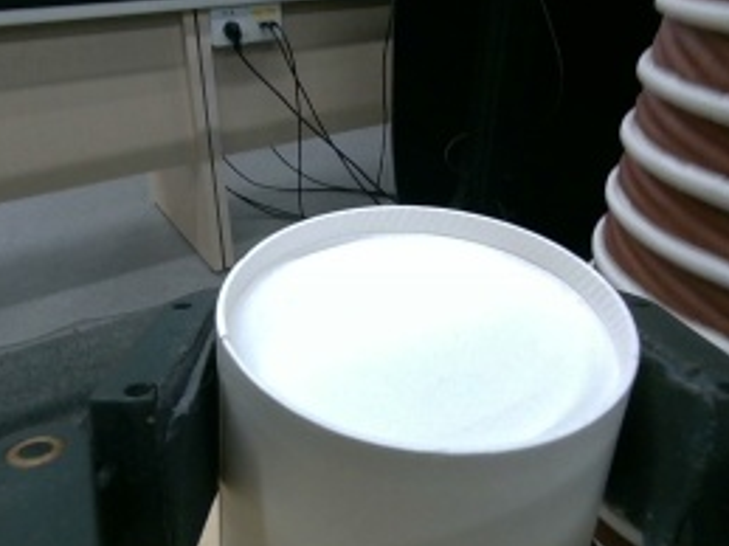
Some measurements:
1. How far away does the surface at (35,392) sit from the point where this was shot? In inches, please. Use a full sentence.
The range from the camera to the surface at (35,392) is 50.4 inches.
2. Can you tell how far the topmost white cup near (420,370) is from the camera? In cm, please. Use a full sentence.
From where the picture was taken, the topmost white cup near (420,370) is about 8.0 centimetres away.
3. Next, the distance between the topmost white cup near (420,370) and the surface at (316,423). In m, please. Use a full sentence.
The surface at (316,423) lies at a distance from the topmost white cup near (420,370) of about 0.019 metres.
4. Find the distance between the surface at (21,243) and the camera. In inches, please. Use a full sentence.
The distance between the lens and the surface at (21,243) is 70.5 inches.
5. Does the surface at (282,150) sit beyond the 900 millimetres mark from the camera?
yes
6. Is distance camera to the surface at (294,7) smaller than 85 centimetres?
no
